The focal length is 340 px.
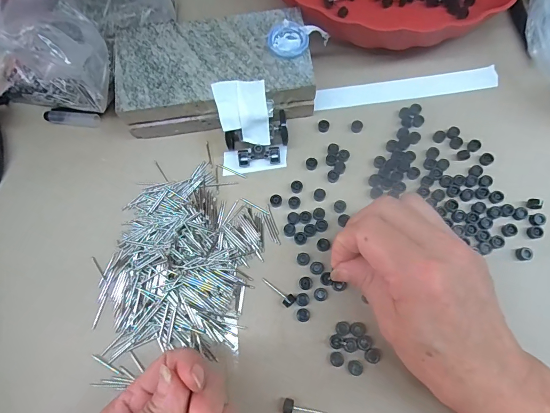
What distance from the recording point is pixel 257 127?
0.839ft

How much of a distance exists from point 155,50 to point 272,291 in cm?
20.5

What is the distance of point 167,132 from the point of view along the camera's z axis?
279mm

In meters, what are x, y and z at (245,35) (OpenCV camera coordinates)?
(-0.023, -0.133, 0.266)

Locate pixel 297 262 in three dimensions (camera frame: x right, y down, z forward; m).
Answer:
(0.016, 0.040, 0.247)

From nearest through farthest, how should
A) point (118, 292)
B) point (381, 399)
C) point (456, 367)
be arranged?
point (456, 367) < point (381, 399) < point (118, 292)

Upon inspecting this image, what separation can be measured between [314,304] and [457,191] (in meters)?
0.14

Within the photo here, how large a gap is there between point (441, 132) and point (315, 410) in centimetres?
22.4

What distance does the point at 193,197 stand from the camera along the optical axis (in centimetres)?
26.3

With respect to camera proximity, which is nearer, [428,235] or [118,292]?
[428,235]

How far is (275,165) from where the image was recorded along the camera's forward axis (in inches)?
10.63

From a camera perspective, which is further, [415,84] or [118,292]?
[415,84]

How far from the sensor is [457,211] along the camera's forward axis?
251 millimetres

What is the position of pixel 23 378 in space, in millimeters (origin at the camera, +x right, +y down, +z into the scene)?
(-189, 130, 260)

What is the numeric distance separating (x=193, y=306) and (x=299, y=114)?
6.67 inches

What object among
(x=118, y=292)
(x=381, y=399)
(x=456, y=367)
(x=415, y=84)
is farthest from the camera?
(x=415, y=84)

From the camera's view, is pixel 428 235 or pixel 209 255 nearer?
pixel 428 235

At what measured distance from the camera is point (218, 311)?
0.782 ft

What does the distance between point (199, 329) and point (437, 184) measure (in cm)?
20.3

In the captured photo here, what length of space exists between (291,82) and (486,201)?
17.1cm

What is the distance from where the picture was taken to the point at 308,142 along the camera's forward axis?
27.6 cm

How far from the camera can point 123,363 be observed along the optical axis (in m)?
0.23

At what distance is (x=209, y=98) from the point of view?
250 mm
